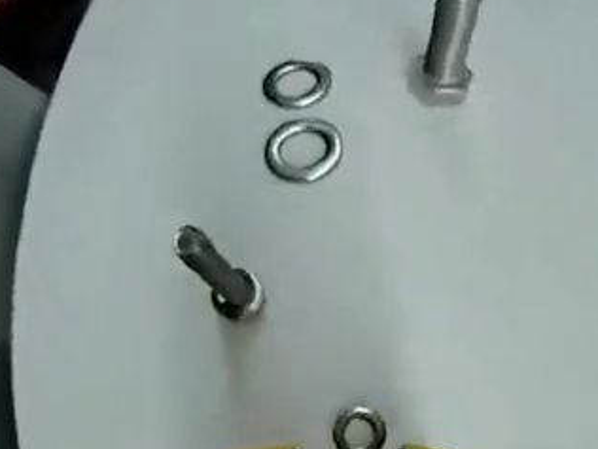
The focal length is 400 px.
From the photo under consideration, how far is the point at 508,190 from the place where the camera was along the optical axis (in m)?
0.16

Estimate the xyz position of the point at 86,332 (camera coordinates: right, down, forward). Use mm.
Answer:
(-97, 45, 158)

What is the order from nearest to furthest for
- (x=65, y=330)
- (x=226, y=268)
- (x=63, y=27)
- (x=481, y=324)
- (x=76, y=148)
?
(x=226, y=268)
(x=481, y=324)
(x=65, y=330)
(x=76, y=148)
(x=63, y=27)

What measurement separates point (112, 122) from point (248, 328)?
14.9 centimetres

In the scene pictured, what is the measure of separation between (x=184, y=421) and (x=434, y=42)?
193 millimetres

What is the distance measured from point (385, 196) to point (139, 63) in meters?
0.18

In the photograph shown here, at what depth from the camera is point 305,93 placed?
7.82 inches

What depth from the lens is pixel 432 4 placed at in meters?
0.23

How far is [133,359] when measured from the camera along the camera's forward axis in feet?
0.49

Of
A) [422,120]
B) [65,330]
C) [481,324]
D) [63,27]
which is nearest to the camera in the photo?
[481,324]

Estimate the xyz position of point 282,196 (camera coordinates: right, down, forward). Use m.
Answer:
(-0.007, -0.012, 0.174)

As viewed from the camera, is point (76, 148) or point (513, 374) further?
point (76, 148)

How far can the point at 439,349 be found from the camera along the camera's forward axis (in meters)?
0.14

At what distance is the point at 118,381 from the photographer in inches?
5.75

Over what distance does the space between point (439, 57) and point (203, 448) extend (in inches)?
7.65

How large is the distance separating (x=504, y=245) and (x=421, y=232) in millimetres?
36

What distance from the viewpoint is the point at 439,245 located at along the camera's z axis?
0.508 ft

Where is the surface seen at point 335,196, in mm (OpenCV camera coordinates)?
(16, -12, 170)

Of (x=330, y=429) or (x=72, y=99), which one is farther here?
(x=72, y=99)

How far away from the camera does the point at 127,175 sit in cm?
19.2

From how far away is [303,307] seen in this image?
0.494 feet

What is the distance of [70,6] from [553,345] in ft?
2.84

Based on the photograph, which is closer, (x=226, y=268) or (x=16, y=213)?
(x=226, y=268)
